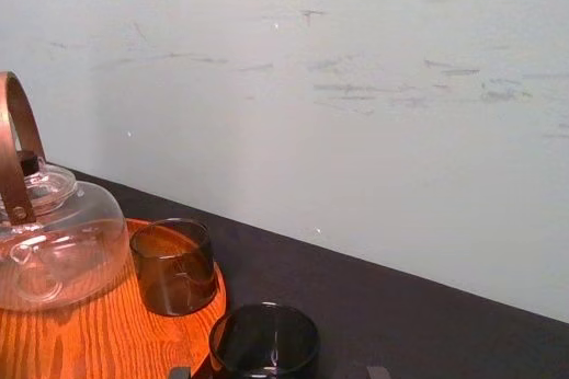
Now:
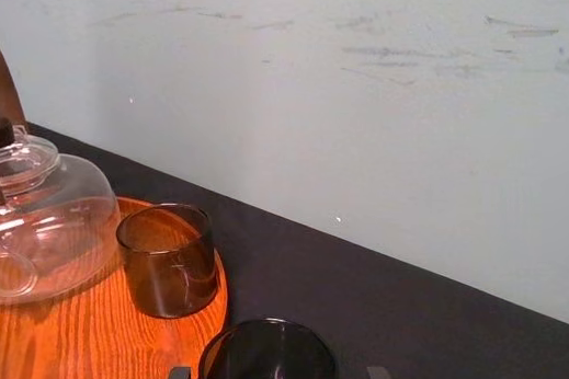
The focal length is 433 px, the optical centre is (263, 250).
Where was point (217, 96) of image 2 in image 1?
[208, 128]
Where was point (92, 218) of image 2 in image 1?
[104, 236]
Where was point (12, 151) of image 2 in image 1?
[35, 179]
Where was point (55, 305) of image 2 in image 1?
[75, 309]
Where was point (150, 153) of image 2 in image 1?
[147, 181]
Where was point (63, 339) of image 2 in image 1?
[85, 336]
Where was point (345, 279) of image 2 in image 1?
[326, 279]
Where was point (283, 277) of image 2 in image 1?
[272, 280]
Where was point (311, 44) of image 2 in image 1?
[288, 83]
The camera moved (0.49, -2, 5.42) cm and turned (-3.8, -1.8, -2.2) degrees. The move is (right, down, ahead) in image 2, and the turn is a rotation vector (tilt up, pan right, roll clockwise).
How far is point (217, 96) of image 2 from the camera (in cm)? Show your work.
Match in image 1: (208, 128)
Lens distortion: small
Without the rotation = (208, 128) rotated by (3.8, 1.8, 2.2) degrees = (226, 95)
Parallax in x = 226 - 217 = 9 px, too small to triangulate
Depth ~ 42.5 cm
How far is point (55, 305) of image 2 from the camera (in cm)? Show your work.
Match in image 1: (75, 309)
Lens distortion: small
Without the rotation = (75, 309) rotated by (3.8, 1.8, 2.2) degrees = (91, 273)
Parallax in x = 91 - 55 = 36 px
Pixels from centre = 91 - 263 = -172 px
Depth = (focal length * move right - pixels from centre * move ahead) / parallax = (433 * 0.49 - (-172) * 5.42) / 36 = (212.17 - (-932.24)) / 36 = 1144.41 / 36 = 31.8 cm
